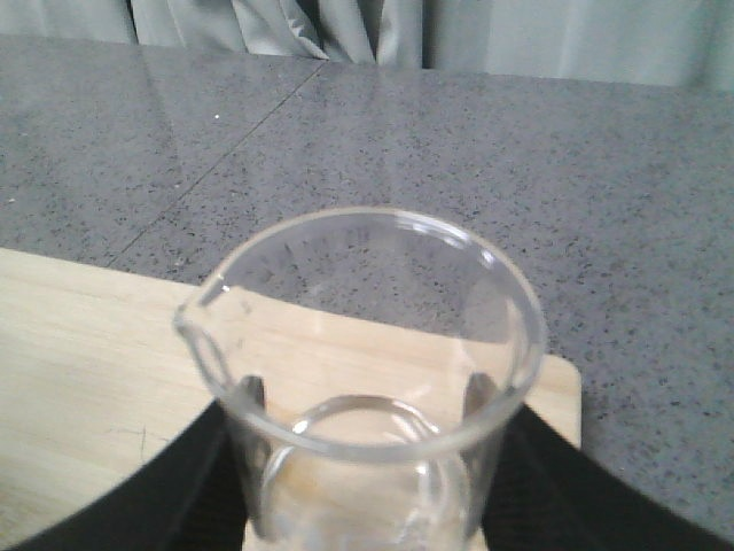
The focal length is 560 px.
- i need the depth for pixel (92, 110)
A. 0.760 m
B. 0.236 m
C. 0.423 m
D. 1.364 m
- C
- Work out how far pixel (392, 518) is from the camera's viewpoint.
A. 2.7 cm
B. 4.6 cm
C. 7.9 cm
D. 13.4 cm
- C
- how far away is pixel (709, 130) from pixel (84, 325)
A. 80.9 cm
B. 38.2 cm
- B
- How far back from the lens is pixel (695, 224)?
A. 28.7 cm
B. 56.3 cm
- A
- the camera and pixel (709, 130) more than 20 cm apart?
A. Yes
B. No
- A
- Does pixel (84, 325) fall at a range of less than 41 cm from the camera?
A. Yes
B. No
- A
